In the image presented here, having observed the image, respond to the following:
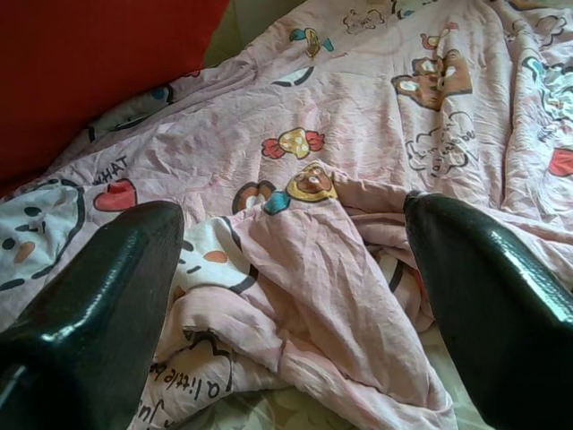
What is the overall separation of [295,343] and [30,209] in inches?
18.03

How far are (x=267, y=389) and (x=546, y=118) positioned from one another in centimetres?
60.3

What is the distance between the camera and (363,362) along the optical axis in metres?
0.318

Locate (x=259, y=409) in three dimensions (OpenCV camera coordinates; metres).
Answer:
(-0.023, 0.190, 0.345)

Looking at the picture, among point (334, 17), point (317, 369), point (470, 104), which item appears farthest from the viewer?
point (334, 17)

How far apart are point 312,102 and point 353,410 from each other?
52.1 centimetres

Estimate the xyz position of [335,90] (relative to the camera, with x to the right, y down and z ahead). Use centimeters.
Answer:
(10.0, -23.6, 68.7)

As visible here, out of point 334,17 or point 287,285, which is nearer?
point 287,285

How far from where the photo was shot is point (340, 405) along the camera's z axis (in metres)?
0.301

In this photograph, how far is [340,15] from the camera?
92.7cm

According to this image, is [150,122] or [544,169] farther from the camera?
[150,122]

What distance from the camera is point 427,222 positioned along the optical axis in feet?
0.295

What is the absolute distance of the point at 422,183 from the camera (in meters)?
0.508

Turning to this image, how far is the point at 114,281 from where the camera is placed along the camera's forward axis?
61 millimetres

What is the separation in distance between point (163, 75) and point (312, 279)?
1.861ft

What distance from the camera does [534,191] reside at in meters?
0.456

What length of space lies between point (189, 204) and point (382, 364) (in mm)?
350

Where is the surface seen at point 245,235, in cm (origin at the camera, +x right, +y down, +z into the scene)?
(-4.6, 2.8, 43.8)

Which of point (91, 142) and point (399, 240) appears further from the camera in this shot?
point (91, 142)

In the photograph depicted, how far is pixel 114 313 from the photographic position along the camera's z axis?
0.198ft

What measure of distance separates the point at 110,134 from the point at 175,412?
567 millimetres

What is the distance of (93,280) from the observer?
0.060 meters

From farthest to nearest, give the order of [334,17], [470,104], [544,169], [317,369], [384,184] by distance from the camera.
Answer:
[334,17] > [470,104] > [544,169] > [384,184] > [317,369]
